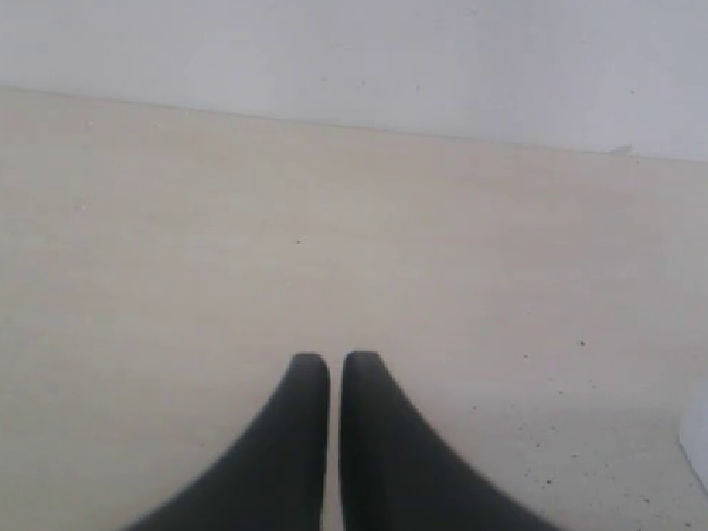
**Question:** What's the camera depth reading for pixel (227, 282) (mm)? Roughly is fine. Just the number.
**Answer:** 450

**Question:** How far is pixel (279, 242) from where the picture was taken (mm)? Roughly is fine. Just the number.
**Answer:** 495

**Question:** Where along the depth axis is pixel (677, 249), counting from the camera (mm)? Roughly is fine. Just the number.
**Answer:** 568

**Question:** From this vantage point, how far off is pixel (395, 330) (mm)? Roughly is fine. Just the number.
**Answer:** 432

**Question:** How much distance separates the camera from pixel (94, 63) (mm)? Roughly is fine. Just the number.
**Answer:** 636

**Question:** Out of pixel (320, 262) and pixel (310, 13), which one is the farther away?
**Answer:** pixel (310, 13)

